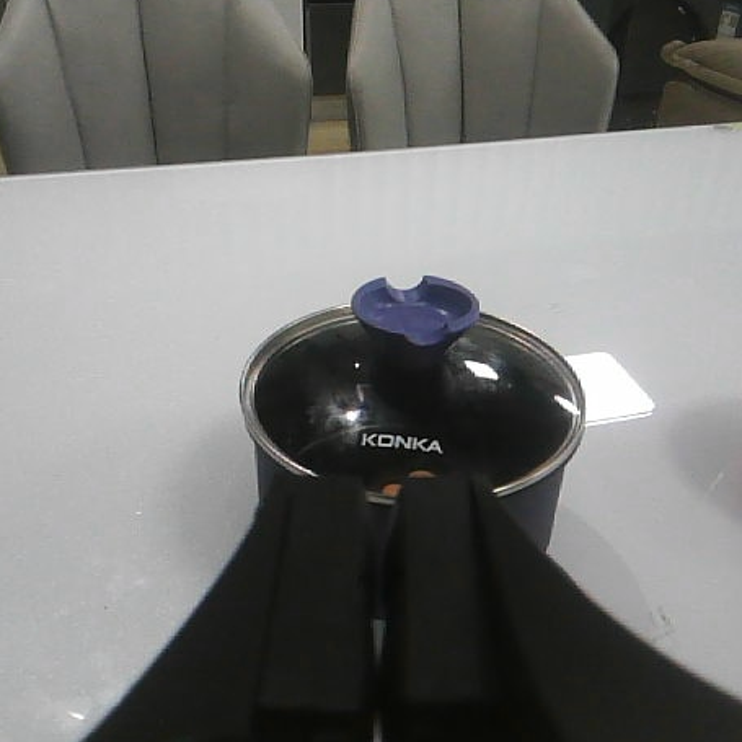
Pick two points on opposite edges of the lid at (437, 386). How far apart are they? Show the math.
Actual size ~ 17.0 cm
Edges: (241, 395), (577, 381)
Size in the image = sqrt((577 - 241)**2 + (395 - 381)**2) = 336 px
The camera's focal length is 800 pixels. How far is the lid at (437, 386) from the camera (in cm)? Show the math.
Depth = focal length * actual size / size in the image = 800 * 17.0 / 336 = 40.5 cm
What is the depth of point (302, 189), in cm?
84.8
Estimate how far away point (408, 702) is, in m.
0.077
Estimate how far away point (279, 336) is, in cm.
43.8
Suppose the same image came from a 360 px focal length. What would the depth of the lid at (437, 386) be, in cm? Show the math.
Depth = focal length * actual size / size in the image = 360 * 17.0 / 336 = 18.2 cm
